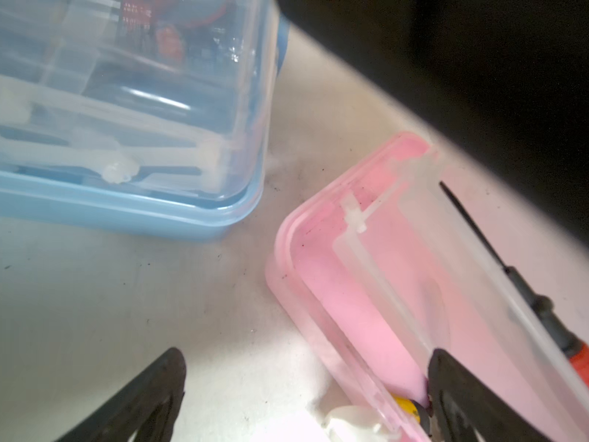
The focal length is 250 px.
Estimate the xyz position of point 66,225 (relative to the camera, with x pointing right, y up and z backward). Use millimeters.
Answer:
(-136, -3, -156)

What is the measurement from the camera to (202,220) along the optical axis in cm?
11.2

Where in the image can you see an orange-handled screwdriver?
[585, 367]

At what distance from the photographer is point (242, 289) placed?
0.178 meters

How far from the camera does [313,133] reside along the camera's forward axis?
0.782 feet

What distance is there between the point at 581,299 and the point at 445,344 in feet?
0.869

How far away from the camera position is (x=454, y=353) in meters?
0.222

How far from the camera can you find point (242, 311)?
0.572 ft

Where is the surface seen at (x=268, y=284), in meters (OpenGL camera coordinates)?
(-0.019, -0.044, -0.185)

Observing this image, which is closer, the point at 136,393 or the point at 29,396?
the point at 136,393

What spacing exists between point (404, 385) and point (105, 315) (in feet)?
0.720

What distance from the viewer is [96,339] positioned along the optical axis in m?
0.145

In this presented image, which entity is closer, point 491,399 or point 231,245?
point 491,399

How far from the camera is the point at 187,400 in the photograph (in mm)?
151

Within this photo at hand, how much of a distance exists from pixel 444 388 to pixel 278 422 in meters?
0.124

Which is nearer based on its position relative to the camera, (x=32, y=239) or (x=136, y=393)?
(x=136, y=393)

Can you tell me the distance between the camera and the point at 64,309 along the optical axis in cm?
14.5

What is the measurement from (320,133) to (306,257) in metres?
0.116
